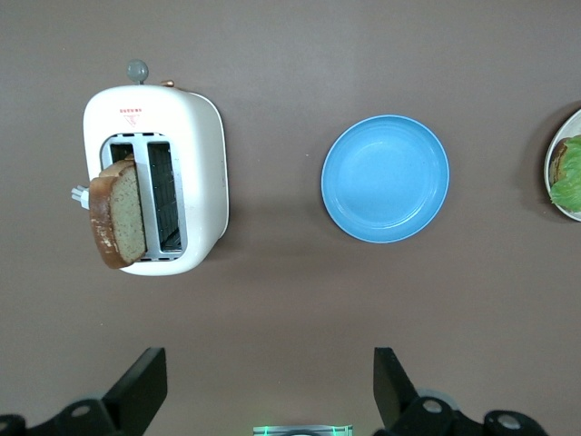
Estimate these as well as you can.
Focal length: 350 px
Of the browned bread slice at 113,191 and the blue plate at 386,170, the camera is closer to the browned bread slice.
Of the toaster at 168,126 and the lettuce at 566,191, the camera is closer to the toaster.
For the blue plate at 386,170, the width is 19.7 centimeters.
